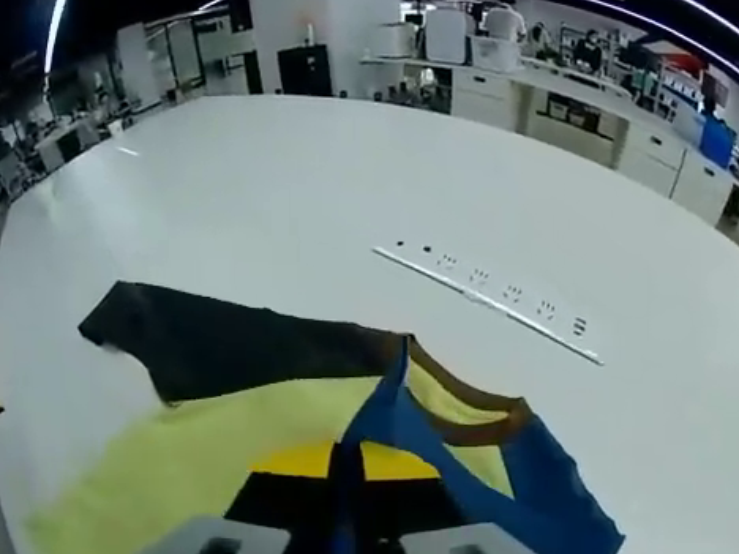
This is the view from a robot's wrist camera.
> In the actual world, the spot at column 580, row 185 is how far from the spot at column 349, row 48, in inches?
approximately 93.4 inches
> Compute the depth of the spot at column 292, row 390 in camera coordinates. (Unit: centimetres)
approximately 26.4 centimetres
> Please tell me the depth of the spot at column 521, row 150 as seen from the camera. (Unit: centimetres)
approximately 66.4 centimetres
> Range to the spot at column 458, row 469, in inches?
approximately 8.1 inches
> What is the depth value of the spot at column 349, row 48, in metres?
approximately 2.189 metres
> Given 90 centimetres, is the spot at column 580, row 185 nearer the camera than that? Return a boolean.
true
